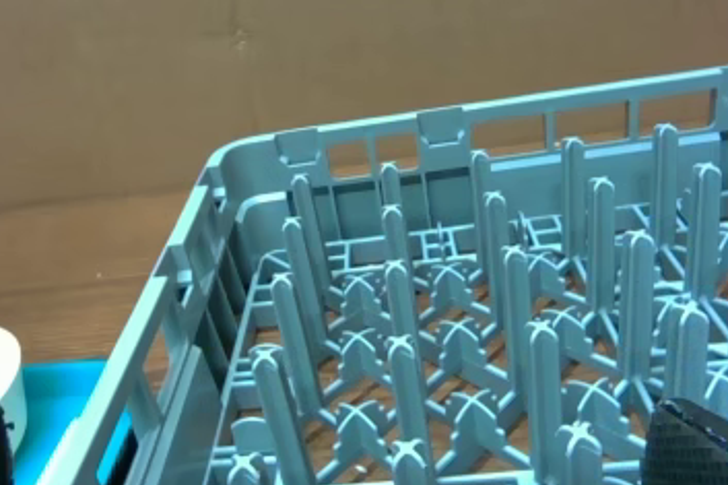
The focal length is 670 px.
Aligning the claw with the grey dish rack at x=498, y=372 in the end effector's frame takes 8.8 cm right and 15.8 cm down.
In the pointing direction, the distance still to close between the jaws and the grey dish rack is 20.2 cm.
